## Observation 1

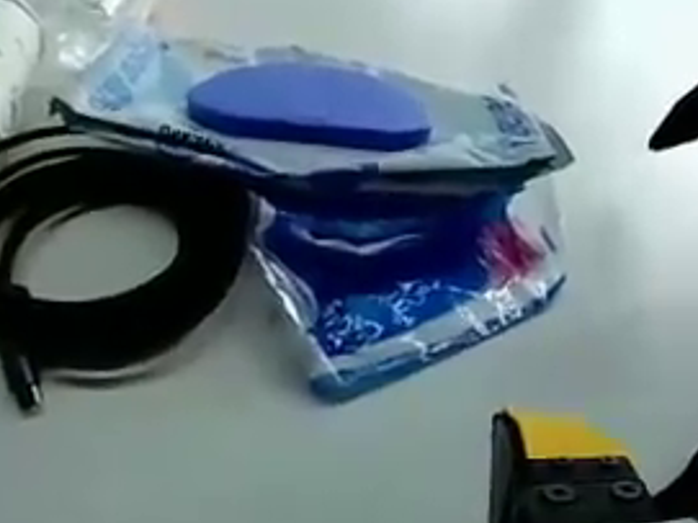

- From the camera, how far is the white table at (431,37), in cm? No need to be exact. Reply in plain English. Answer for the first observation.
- The photo places the white table at (431,37) at a depth of 37 centimeters.
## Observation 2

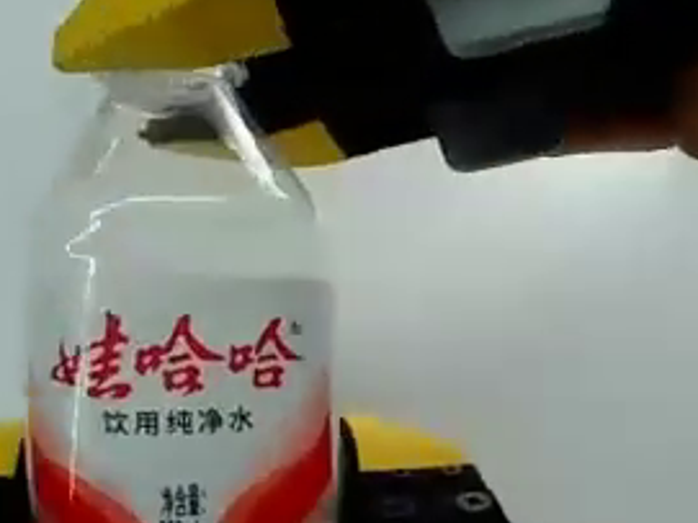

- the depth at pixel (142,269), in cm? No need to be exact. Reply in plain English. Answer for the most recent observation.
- Looking through the camera, pixel (142,269) is about 8 centimeters away.
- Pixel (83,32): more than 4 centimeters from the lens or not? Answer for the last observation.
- Yes.
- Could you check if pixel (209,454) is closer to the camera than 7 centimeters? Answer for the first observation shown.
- No.
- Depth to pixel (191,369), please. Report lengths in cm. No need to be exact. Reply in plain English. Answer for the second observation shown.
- Along the camera's viewing axis, pixel (191,369) is 8 centimeters out.
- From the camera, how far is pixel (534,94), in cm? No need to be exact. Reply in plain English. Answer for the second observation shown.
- Along the camera's viewing axis, pixel (534,94) is 9 centimeters out.
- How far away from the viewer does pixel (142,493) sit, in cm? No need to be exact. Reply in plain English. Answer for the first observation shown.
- The camera sees pixel (142,493) at a depth of 15 centimeters.
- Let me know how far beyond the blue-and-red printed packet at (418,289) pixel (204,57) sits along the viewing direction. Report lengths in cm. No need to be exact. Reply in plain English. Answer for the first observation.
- Pixel (204,57) is farther from the camera than the blue-and-red printed packet at (418,289) by 5 centimeters.
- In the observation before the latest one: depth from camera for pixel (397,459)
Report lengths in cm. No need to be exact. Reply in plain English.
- Relative to the camera, pixel (397,459) sits at a depth of 18 centimeters.
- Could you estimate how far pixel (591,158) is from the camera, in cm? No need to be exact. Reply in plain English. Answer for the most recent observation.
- Pixel (591,158) has a depth from the camera of 32 centimeters.
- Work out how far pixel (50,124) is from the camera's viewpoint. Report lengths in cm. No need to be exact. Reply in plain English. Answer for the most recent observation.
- The z-distance from the camera to pixel (50,124) is 25 centimeters.
